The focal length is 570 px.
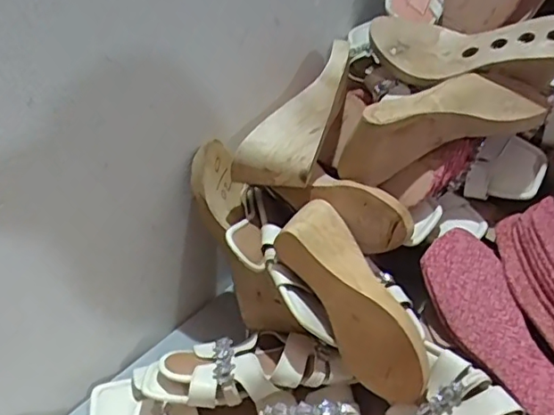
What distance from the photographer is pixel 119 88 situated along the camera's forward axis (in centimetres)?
53.1

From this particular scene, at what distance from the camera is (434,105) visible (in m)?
0.584

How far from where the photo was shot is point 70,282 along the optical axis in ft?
1.872

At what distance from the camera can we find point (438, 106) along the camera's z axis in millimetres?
585

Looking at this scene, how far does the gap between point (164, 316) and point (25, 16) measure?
0.399 meters

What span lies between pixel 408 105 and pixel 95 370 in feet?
1.490

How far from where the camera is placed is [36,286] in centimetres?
54.3

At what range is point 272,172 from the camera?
2.002 feet

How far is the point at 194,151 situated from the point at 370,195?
0.672 feet

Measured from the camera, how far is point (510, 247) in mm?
601

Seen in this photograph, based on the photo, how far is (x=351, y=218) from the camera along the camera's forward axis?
1.987 feet

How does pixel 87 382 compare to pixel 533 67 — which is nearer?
pixel 533 67

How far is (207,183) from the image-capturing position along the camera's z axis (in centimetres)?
63.0

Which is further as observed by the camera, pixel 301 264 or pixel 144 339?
pixel 144 339

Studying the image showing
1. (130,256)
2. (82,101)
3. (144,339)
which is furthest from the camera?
(144,339)

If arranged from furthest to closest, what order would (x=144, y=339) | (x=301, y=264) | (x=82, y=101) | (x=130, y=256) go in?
1. (x=144, y=339)
2. (x=130, y=256)
3. (x=301, y=264)
4. (x=82, y=101)

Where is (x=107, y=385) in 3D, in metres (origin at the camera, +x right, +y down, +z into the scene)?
(-0.191, 0.200, 0.637)

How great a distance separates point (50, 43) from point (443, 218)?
442mm

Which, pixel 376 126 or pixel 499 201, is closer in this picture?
pixel 376 126

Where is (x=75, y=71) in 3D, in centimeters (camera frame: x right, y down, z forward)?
(-17.6, -11.9, 49.5)

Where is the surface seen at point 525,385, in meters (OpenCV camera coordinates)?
(0.239, 0.171, 0.543)

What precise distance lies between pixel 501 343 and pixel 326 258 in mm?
193

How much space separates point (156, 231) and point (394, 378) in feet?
0.988
